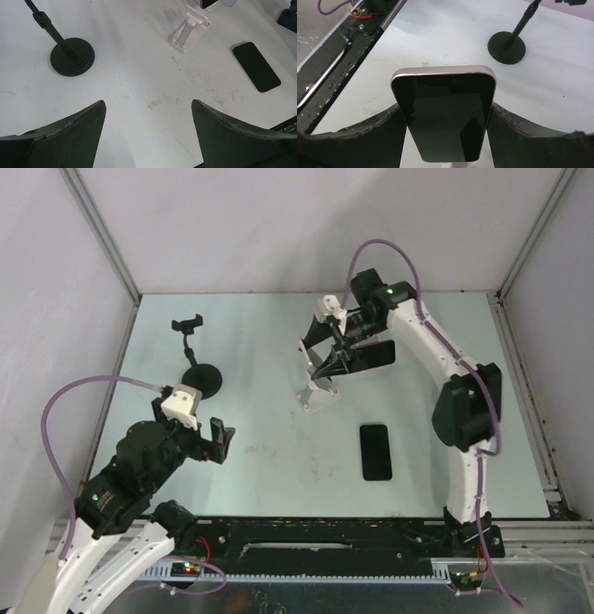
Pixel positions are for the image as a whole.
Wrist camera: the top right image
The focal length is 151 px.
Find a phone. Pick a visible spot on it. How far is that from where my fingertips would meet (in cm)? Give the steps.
Where the fingertips would meet: at (446, 102), depth ≈ 14.9 cm
Phone: at (444, 126), depth ≈ 13.3 cm
Forward = object depth - fingertip depth = 13.3 - 14.9 = -1.6 cm
Right of the fingertips ≈ -0.2 cm
Down from the fingertips ≈ 1.9 cm
Distance = sqrt(forward^2 + right^2 + down^2) = sqrt((-1.6)^2 + (-0.2)^2 + 1.9^2) = 2.5 cm
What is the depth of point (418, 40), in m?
0.452
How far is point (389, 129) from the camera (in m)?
0.098
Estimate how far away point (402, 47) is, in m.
0.439
